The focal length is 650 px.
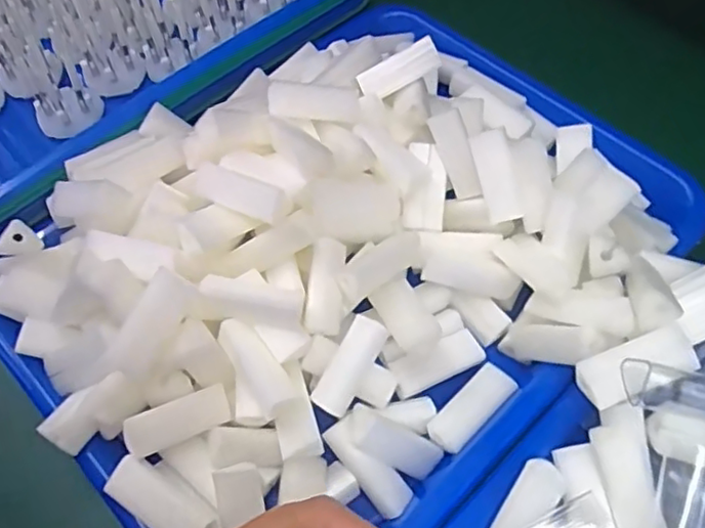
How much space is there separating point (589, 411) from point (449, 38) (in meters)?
0.265

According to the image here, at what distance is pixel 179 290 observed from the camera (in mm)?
274

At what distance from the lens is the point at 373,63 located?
363 millimetres

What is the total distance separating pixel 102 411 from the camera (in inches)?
10.69

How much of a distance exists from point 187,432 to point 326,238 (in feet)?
0.360

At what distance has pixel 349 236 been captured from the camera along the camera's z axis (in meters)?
0.323

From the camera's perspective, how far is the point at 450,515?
28.0cm

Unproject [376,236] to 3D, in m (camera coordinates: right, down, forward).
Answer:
(0.012, -0.014, 0.330)

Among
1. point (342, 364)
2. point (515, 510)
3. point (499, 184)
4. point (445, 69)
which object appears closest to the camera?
point (515, 510)

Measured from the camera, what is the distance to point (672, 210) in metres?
0.364

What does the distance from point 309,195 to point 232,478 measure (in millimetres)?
131

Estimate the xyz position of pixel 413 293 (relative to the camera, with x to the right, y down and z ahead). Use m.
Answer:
(0.031, 0.015, 0.341)

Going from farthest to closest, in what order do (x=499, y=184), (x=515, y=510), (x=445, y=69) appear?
(x=445, y=69)
(x=499, y=184)
(x=515, y=510)

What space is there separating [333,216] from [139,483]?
0.484 ft

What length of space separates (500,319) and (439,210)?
0.064 metres

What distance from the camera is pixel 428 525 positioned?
0.912 feet

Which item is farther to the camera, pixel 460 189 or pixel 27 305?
pixel 460 189

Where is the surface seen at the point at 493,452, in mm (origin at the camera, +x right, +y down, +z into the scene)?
(62, 83, 294)

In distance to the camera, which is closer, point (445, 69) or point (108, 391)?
point (108, 391)

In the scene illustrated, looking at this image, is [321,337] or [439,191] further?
[439,191]

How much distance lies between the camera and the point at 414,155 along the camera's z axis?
34.2 cm

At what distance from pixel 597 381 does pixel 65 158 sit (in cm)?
28.4

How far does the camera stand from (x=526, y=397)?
1.001 feet
